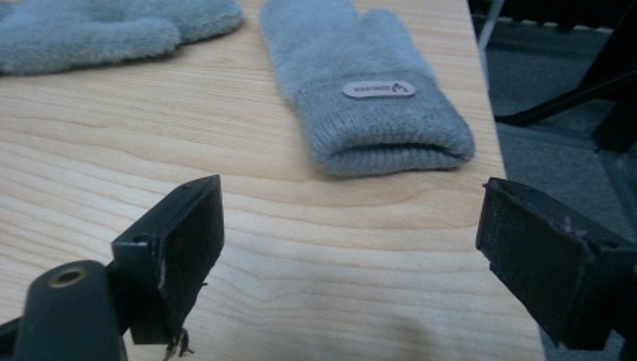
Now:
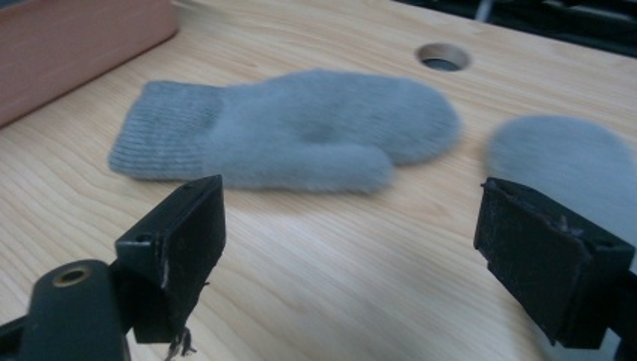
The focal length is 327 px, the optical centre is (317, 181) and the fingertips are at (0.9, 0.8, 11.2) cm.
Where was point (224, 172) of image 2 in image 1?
[18, 50]
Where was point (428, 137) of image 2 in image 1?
[209, 12]
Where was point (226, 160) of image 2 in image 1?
[17, 38]
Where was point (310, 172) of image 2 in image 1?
[103, 38]
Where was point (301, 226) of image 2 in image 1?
[107, 85]
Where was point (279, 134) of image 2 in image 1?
[70, 15]
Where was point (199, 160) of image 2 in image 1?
out of view
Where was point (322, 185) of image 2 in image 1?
[117, 49]
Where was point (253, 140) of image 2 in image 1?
[43, 21]
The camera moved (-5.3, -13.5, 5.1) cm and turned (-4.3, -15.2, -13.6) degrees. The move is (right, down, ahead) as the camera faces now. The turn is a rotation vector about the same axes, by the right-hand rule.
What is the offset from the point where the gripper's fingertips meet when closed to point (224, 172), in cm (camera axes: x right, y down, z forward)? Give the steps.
Same point in image 1: (18, 50)
Lens distortion: small
Without the rotation = (18, 50) rotated by (4.3, 15.2, 13.6) degrees = (175, -4)
Disparity in y = -4 - 172 = -176 px
Pixels from centre = -4 - 181 = -185 px
Depth = (focal length * move down - pixels from centre * move ahead) / disparity = (327 * (-13.5) - (-185) * 5.1) / (-176) = (-4414.5 - (-943.5)) / (-176) = -3471 / (-176) = 19.7 cm
Right of the camera = (x - centre x) * depth / focal length = (224 - 317) * 19.7 / 327 = -5.6 cm
Down from the camera = (y - centre y) * depth / focal length = (172 - 181) * 19.7 / 327 = -0.5 cm
From the fingertips = (right, down, depth) - fingertips = (-5.6, -0.5, 19.7) - (0.9, 0.8, 11.2) = (-6.5, -1.3, 8.5) cm
Between the fingers? no
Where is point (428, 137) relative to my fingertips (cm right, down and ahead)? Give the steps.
Same point in image 1: (209, 12)
Lens distortion: small
Without the rotation = (209, 12) rotated by (4.3, 15.2, 13.6) degrees = (341, -25)
Disparity in y = -25 - 137 = -162 px
Pixels from centre = -25 - 181 = -206 px
Depth = (focal length * move down - pixels from centre * move ahead) / disparity = (327 * (-13.5) - (-206) * 5.1) / (-162) = (-4414.5 - (-1050.6)) / (-162) = -3363.9 / (-162) = 20.8 cm
Right of the camera = (x - centre x) * depth / focal length = (428 - 317) * 20.8 / 327 = 7.1 cm
Down from the camera = (y - centre y) * depth / focal length = (137 - 181) * 20.8 / 327 = -2.8 cm
From the fingertips = (right, down, depth) - fingertips = (7.1, -2.8, 20.8) - (0.9, 0.8, 11.2) = (6.2, -3.6, 9.6) cm
Between the fingers? no
